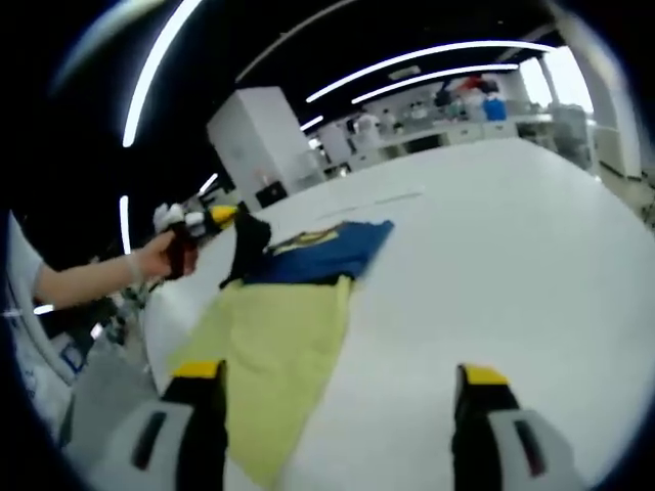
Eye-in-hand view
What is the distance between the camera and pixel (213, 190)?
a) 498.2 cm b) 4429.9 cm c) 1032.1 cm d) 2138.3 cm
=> a) 498.2 cm
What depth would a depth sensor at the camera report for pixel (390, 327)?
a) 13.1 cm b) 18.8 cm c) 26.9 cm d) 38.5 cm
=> b) 18.8 cm
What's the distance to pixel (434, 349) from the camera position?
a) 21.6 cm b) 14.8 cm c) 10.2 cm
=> b) 14.8 cm
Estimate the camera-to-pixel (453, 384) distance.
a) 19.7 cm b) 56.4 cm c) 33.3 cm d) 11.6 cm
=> d) 11.6 cm
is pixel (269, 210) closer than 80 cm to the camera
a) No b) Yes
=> a) No
